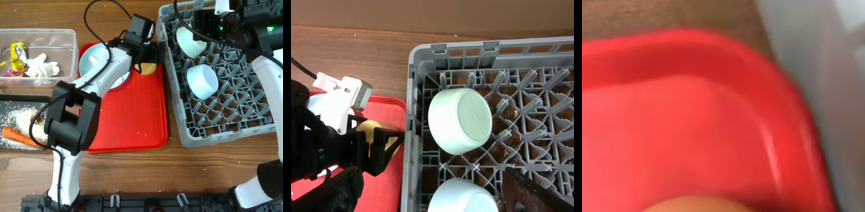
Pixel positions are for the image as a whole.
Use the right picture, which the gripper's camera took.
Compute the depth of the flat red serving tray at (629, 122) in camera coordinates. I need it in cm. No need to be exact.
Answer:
The camera is 15 cm from the flat red serving tray at (629, 122).
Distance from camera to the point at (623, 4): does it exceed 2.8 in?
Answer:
yes
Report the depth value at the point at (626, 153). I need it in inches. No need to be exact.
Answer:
6 in, roughly.
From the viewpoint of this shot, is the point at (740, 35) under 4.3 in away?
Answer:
no
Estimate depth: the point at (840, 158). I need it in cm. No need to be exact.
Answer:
14 cm from the camera.
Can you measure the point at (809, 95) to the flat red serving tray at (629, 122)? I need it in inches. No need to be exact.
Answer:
The distance is about 3 in.
